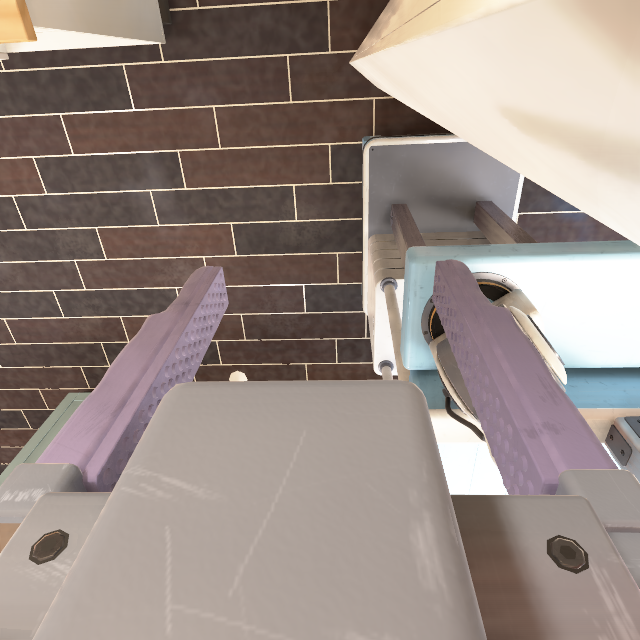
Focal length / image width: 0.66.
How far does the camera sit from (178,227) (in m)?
1.860

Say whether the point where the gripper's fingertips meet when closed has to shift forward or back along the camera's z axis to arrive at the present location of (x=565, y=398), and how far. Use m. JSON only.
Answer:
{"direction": "back", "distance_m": 0.076}

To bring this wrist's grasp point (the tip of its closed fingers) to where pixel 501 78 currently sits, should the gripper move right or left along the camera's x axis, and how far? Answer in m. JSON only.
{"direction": "right", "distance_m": 0.043}

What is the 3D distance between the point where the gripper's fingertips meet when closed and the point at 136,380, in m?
0.085

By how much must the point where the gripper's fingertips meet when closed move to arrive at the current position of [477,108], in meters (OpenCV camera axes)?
(0.064, -0.076, 0.016)

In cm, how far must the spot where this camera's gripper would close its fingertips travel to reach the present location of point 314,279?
179.9

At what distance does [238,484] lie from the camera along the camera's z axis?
0.038 metres

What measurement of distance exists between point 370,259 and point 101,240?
122.5cm

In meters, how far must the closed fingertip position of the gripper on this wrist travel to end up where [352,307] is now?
1.862

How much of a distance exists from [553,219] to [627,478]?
6.493 ft

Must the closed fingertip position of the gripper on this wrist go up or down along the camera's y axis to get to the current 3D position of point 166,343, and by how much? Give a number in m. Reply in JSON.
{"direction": "down", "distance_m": 0.021}

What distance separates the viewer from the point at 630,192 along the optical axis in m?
0.112

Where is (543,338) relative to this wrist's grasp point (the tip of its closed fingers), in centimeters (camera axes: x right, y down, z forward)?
(21.5, 3.3, 25.1)

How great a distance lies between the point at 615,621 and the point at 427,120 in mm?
1780

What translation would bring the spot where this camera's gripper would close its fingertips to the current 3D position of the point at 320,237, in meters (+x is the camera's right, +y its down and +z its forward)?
(-0.001, -0.342, 1.687)

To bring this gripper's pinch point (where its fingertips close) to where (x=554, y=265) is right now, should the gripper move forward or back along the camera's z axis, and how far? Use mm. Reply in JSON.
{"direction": "forward", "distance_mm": 341}

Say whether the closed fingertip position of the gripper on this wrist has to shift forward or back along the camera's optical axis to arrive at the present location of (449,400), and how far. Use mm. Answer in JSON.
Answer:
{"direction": "forward", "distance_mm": 308}

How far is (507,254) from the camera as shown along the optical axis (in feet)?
1.683

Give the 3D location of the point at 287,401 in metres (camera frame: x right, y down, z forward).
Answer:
(-0.004, 0.009, 0.048)

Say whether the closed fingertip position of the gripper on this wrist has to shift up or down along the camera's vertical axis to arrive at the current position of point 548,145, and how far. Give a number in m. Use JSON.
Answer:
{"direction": "up", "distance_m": 0.042}
